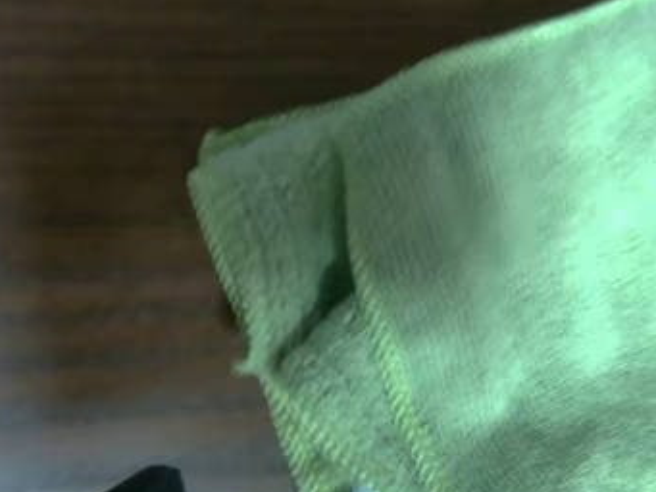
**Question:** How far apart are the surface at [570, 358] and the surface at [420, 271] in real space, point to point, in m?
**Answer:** approximately 0.046 metres

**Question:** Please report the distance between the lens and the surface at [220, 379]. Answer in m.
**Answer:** approximately 0.159 metres

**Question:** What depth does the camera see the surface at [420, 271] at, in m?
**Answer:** approximately 0.134 metres

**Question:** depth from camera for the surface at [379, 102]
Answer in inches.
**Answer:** approximately 5.4 inches

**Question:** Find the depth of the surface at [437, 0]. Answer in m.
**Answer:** approximately 0.178 metres

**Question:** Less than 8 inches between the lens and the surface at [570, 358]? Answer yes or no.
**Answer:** yes

